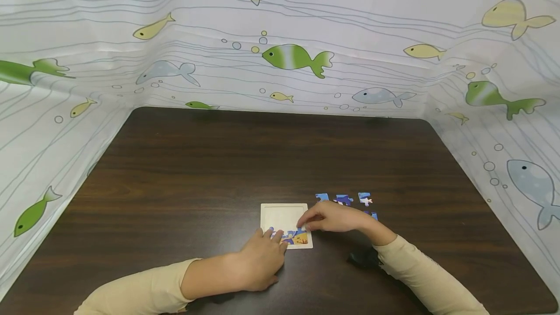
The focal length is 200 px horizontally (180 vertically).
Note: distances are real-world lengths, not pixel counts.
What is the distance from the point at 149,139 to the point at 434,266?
71.9cm

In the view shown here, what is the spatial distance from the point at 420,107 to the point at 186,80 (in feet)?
2.391

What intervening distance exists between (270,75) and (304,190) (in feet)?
1.135

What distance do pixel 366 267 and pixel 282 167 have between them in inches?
12.14

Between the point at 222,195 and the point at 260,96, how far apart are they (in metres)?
0.330

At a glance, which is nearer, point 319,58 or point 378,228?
point 378,228

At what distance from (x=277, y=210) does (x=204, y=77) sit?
1.414 ft

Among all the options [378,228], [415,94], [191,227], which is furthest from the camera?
[415,94]

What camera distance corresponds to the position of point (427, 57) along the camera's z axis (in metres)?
0.462

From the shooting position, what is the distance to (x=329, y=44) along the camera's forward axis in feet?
1.521

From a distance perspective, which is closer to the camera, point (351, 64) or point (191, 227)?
point (191, 227)

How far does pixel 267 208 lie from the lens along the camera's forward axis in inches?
18.15

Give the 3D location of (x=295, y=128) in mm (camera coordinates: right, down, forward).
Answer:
(38, -105, 666)

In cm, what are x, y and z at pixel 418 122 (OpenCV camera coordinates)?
(48.1, -13.9, 72.4)

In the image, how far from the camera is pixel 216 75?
538 mm

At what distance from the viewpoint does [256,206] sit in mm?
473

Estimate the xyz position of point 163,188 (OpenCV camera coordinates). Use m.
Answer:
(-0.280, 0.081, 0.474)

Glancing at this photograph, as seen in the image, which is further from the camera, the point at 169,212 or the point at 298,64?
the point at 298,64

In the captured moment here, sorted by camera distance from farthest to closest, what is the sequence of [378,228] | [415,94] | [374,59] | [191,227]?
[415,94] → [374,59] → [191,227] → [378,228]

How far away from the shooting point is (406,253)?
0.338m

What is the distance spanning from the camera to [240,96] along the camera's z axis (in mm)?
598

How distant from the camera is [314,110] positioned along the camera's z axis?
0.641 meters

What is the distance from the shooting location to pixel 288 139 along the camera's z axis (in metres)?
0.627
